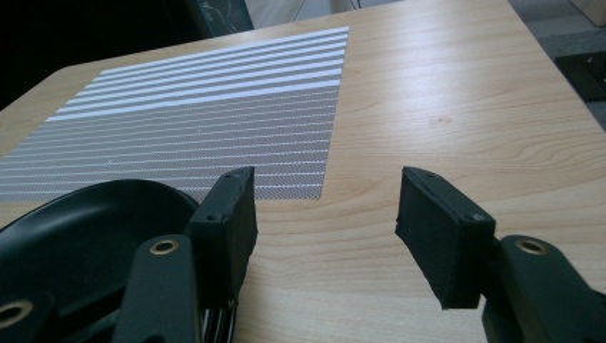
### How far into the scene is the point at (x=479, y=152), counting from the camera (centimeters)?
22.0 cm.

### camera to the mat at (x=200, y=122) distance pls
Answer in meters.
0.347 m.

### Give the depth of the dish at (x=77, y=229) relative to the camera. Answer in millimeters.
226 mm.

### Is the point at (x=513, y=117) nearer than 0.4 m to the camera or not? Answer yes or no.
Yes.

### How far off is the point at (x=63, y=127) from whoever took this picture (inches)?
17.0 in.

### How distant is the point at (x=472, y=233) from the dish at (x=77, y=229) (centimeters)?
25.7 cm.

